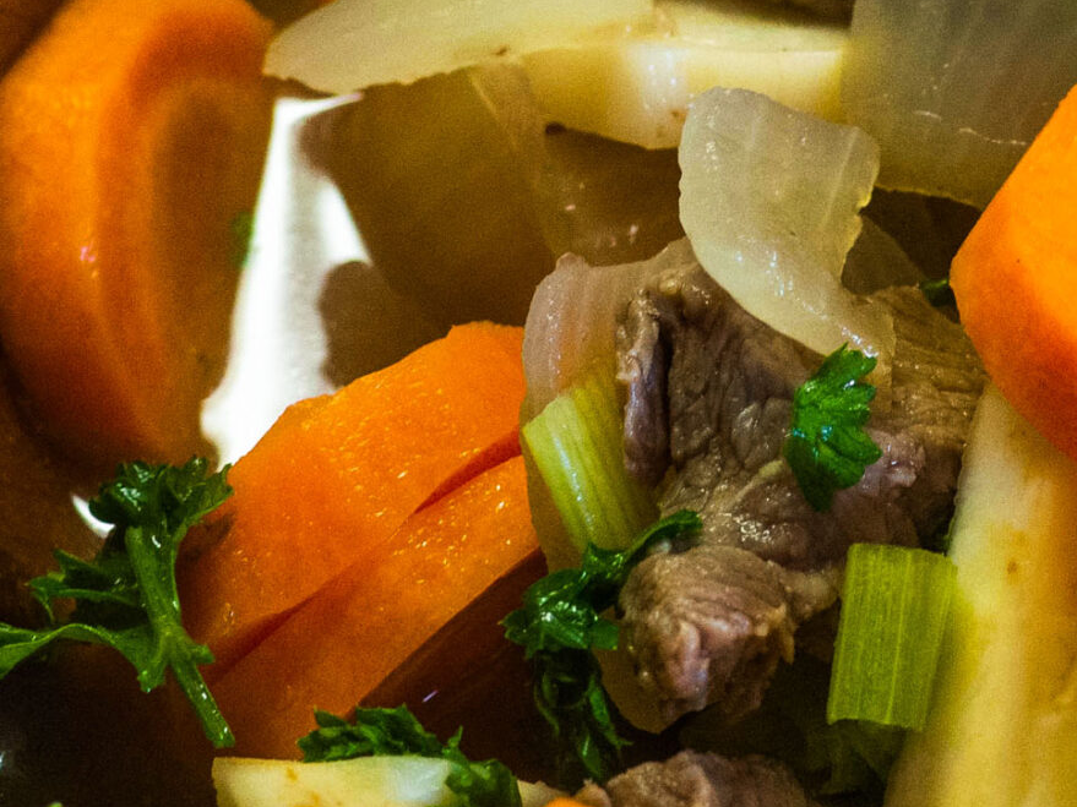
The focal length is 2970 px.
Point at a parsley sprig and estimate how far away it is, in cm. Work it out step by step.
Position in the image: (582, 637)
Opposite edges: (565, 759), (661, 517)
Span in pixels = √((661 − 565)² + (759 − 517)²) = 260 px
True span ≈ 1.5 cm
Distance = focal length × true span / span in pixels = 2970 × 1.5 / 260 = 17.1 cm
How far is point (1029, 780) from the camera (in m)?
0.157
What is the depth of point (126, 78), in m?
0.198
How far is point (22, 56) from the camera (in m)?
0.200
